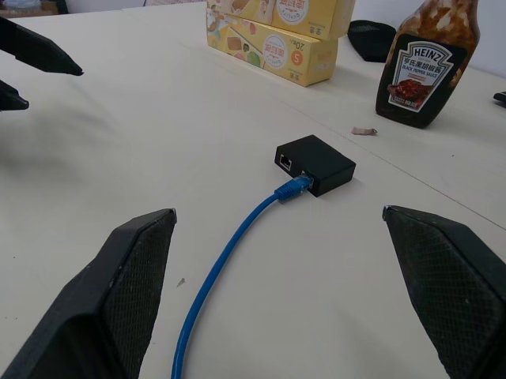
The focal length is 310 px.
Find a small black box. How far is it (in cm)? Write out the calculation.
Pixel: (308, 157)
Edges: (284, 145), (342, 184)
Size in the image = √((342 - 284)² + (184 - 145)²) = 70 px
Physical size ≈ 6.0 cm
Depth = focal length × physical size / size in the image = 310 × 6.0 / 70 = 26.6 cm
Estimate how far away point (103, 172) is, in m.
0.256
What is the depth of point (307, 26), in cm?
39.1
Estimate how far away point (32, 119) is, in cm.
30.6
